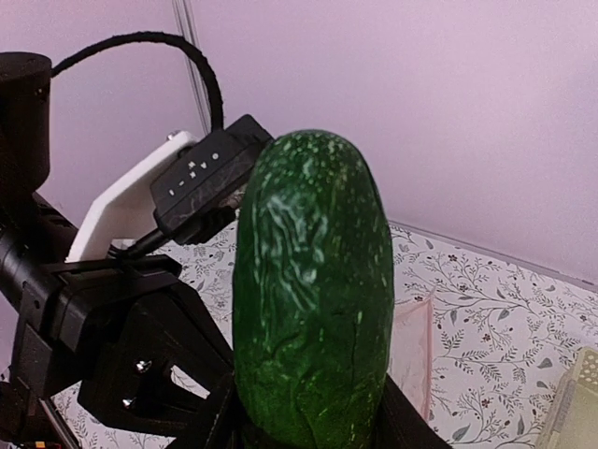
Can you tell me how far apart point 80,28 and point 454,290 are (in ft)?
2.842

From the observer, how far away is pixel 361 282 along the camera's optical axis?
63 millimetres

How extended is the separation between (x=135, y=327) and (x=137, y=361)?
0.015 meters

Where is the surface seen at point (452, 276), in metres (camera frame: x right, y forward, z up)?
(0.283, 0.540, -0.099)

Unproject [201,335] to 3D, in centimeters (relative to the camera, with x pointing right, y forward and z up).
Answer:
(-4.0, 11.9, -4.5)

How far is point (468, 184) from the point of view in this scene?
53.6 cm

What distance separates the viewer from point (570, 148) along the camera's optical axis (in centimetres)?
37.9

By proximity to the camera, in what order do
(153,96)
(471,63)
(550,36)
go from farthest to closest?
(153,96) → (471,63) → (550,36)

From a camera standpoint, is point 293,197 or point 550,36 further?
point 550,36

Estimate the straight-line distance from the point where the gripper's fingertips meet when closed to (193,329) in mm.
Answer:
50

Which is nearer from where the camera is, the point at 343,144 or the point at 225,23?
the point at 343,144

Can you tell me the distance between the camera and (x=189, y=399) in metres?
0.129

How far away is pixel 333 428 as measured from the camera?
6.2 cm

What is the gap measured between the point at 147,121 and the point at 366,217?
2.410 ft

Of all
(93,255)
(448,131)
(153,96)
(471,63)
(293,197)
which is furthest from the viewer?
(153,96)

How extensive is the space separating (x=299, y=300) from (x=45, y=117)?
140mm

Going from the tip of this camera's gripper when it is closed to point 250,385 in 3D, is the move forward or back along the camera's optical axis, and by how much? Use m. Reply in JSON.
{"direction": "back", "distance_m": 0.027}

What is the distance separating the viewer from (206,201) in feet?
0.345

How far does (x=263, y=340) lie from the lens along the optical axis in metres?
0.064

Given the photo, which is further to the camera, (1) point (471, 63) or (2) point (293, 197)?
(1) point (471, 63)

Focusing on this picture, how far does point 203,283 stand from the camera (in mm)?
603

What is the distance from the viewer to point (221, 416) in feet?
0.223

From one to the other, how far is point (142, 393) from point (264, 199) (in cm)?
10.6

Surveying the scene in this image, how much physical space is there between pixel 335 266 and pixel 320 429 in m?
0.038

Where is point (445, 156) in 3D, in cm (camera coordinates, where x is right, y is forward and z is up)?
(26.5, 53.2, 12.0)

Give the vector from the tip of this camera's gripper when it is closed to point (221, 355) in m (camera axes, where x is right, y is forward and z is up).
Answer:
(-0.033, 0.027, -0.002)

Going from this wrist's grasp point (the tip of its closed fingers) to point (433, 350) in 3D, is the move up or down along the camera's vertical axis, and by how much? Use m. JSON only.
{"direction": "down", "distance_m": 0.145}
